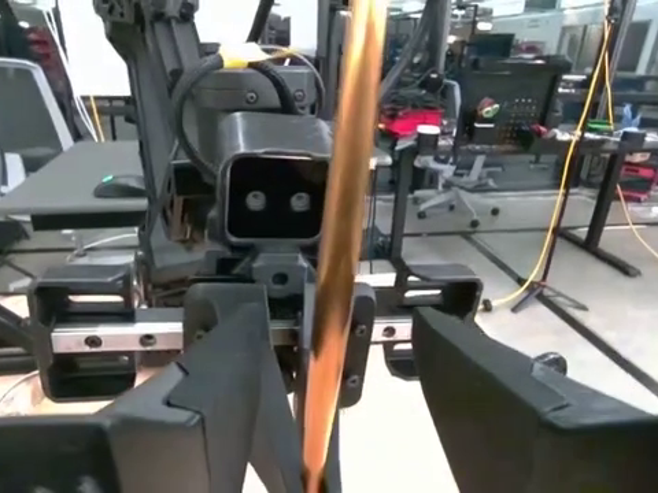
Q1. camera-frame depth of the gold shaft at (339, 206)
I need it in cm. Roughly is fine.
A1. 9 centimeters

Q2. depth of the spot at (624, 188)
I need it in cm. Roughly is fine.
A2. 385 centimeters

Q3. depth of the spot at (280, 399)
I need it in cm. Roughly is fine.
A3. 13 centimeters

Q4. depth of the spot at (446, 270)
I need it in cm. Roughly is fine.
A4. 20 centimeters

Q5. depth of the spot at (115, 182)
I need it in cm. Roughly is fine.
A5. 87 centimeters

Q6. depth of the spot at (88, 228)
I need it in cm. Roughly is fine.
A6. 84 centimeters

